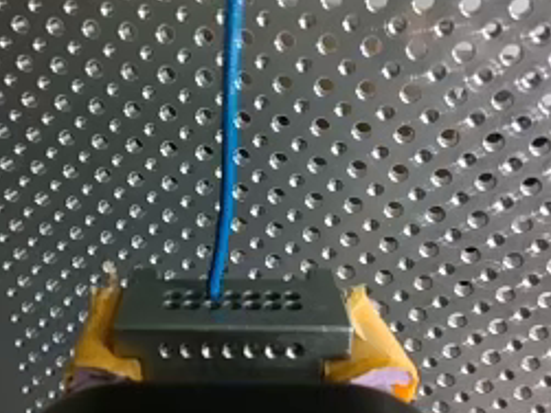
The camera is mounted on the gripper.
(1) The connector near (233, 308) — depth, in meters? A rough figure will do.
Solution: roughly 0.12 meters
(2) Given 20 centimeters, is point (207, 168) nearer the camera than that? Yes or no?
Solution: no
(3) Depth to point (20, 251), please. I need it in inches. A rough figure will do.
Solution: roughly 16 inches
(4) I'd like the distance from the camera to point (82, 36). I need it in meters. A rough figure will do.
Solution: roughly 0.33 meters
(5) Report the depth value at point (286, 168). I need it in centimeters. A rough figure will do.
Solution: roughly 34 centimeters
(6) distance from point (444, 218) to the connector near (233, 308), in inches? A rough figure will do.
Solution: roughly 9 inches
